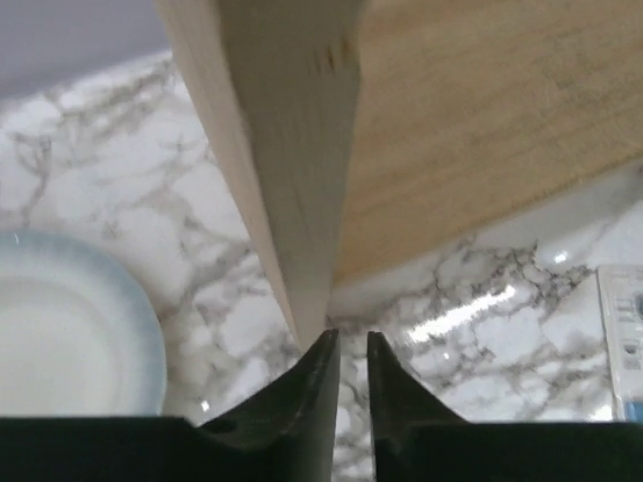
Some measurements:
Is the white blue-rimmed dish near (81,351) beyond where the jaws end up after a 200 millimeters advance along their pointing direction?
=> Nope.
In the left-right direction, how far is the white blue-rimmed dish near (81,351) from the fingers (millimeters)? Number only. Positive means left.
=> 199
